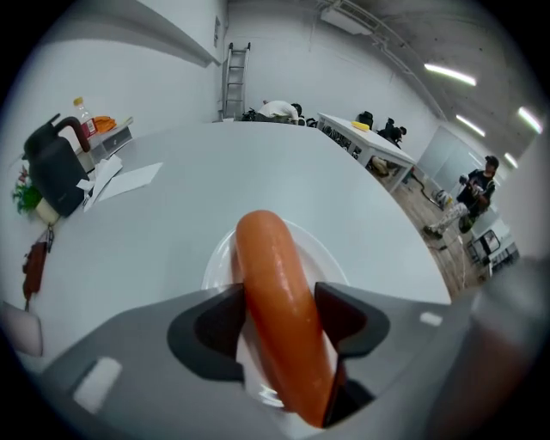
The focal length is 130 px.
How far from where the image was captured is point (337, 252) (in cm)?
14.3

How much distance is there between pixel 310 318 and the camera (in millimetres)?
81

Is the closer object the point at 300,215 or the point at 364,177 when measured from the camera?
the point at 300,215

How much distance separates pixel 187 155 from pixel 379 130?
16.909ft

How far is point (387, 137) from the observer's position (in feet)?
8.217

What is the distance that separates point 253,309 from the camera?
8.9 cm

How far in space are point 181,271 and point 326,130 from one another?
310.9 centimetres

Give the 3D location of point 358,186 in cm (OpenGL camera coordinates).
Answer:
(17.1, 7.1, -24.4)

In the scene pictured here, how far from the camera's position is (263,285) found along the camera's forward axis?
0.091 meters

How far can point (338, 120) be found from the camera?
0.861 metres

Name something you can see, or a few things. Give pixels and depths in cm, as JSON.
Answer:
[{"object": "small white plate", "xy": [219, 263], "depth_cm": 10.4}, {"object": "orange sausage", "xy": [275, 300], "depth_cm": 8.5}]

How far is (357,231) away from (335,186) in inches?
3.87

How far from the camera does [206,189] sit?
0.584ft

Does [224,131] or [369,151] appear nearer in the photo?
[224,131]

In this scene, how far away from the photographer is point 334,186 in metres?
0.226

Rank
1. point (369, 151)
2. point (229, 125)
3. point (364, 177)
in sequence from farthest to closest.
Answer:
point (369, 151), point (229, 125), point (364, 177)

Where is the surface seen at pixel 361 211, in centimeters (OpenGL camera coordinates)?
(14.0, 1.4, -19.5)

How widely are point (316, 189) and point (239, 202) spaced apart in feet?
0.421
